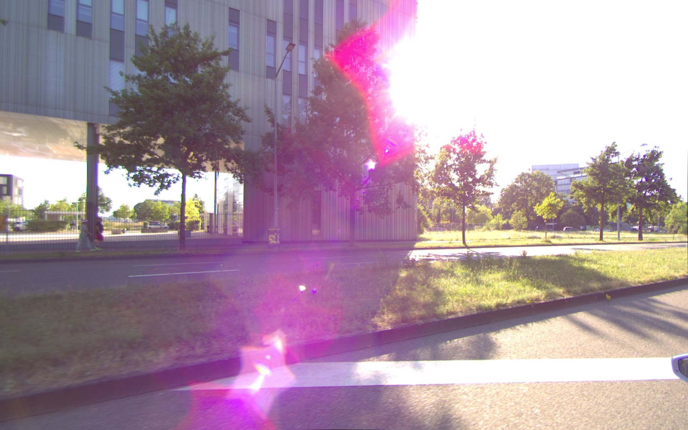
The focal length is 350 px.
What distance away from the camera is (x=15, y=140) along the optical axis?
2644cm

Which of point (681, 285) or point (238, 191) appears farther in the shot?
point (238, 191)

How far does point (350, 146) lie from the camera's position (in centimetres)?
2097

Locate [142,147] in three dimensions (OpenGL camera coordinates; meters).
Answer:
(-9.28, 3.05, -16.04)

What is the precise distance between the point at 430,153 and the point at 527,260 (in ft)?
40.3

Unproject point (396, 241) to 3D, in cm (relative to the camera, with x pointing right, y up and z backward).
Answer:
(385, -179, -2743)

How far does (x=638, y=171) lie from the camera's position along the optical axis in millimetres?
40713

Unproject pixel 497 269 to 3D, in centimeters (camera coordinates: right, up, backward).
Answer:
(377, -123, -880)

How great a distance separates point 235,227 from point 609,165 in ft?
124

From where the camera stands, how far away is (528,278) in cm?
735

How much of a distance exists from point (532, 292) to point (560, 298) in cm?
56

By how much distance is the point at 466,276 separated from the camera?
293 inches

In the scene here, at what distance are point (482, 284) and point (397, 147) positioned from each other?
46.3ft

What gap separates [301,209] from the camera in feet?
91.3

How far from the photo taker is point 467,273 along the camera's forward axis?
7861 millimetres

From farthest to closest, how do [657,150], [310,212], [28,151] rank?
[657,150] > [28,151] > [310,212]

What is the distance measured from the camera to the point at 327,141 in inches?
748

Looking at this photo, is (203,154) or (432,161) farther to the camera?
(432,161)

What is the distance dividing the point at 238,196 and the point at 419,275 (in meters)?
20.8

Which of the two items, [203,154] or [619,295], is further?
[203,154]

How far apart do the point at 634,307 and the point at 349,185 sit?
1671 centimetres

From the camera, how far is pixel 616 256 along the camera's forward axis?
488 inches

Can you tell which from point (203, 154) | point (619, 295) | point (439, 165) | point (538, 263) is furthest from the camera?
point (439, 165)
